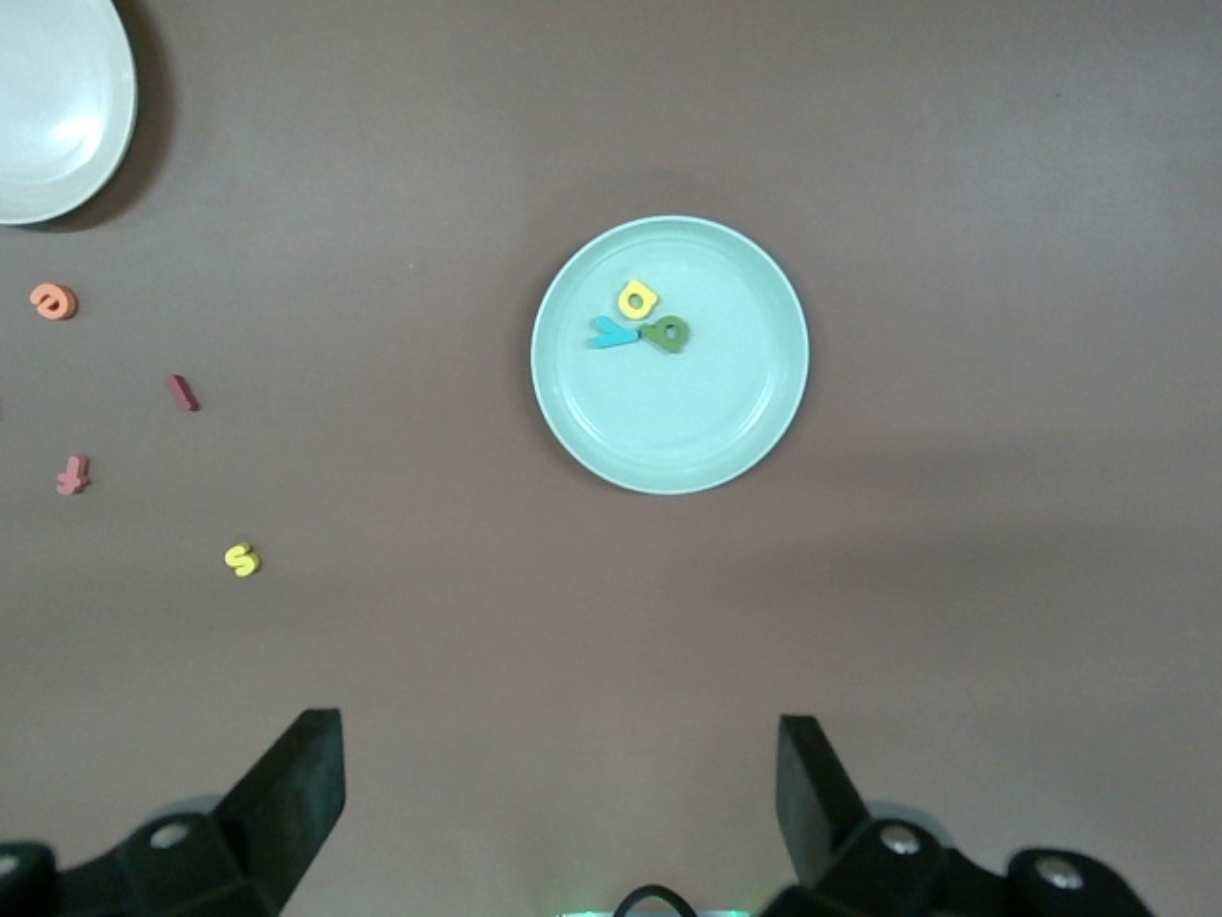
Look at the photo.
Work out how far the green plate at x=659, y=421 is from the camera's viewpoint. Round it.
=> Roughly 56 cm.
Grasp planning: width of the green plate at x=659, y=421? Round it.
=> Roughly 20 cm.
